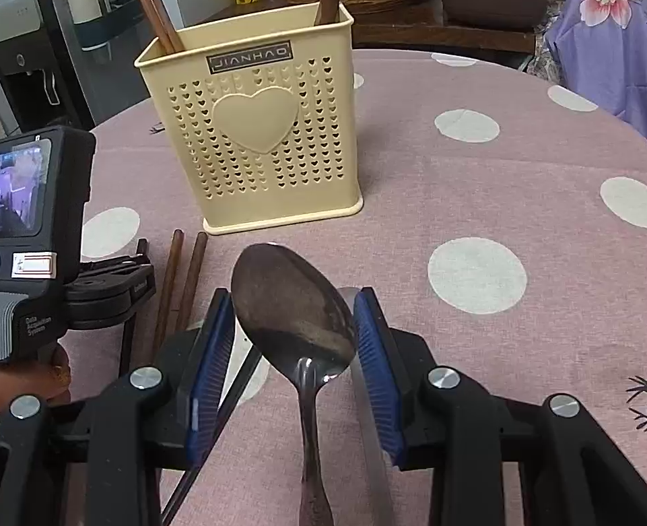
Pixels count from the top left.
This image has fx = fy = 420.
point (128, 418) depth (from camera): 2.6 inches
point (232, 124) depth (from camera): 10.3 inches
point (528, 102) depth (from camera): 16.7 inches
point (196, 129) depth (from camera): 10.3 inches
